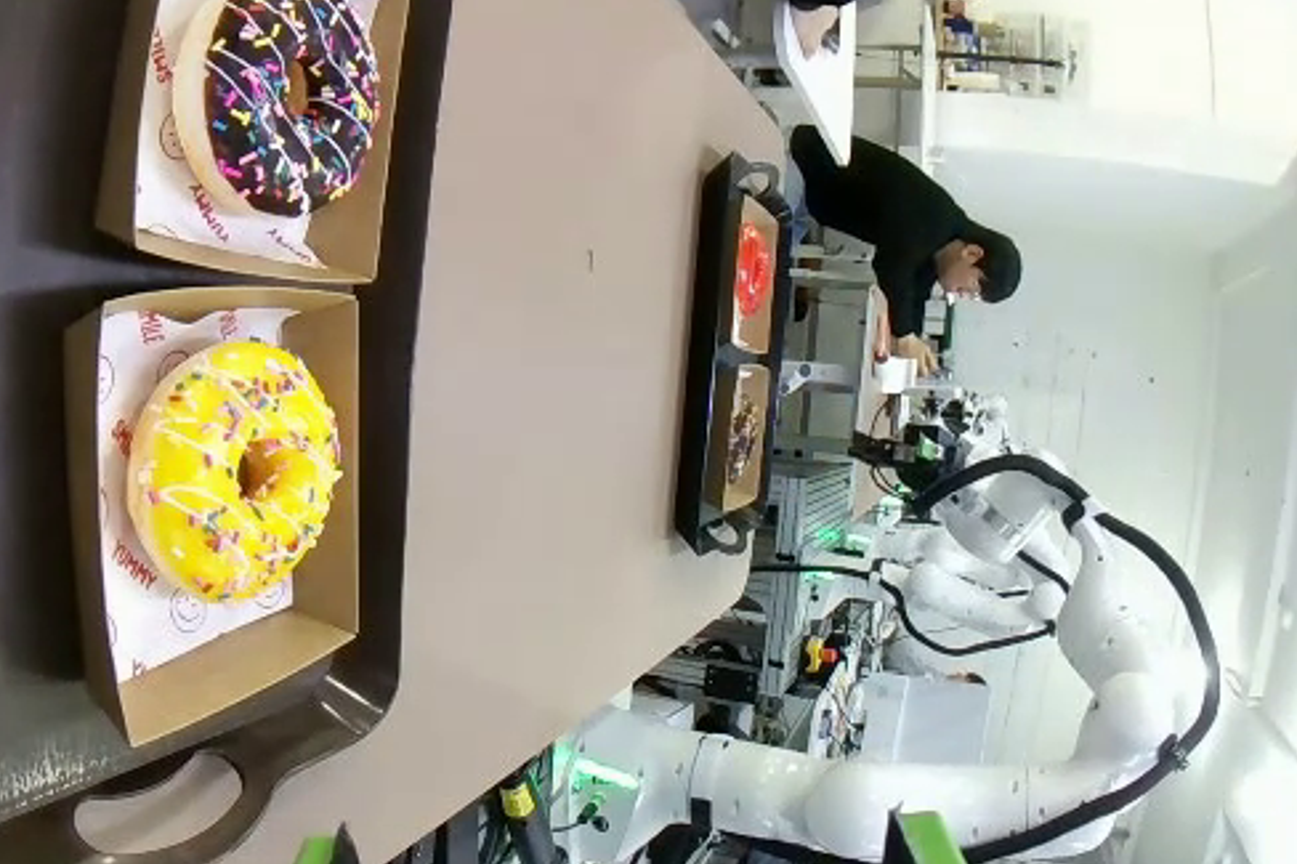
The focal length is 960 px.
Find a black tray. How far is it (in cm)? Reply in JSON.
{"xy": [705, 525], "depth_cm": 92.5}
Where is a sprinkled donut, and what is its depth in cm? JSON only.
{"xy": [272, 94], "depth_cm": 28.6}
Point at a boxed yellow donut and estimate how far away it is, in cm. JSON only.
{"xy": [198, 618], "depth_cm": 34.0}
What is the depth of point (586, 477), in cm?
70.1
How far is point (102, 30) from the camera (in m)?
0.255
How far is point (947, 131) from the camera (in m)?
4.310
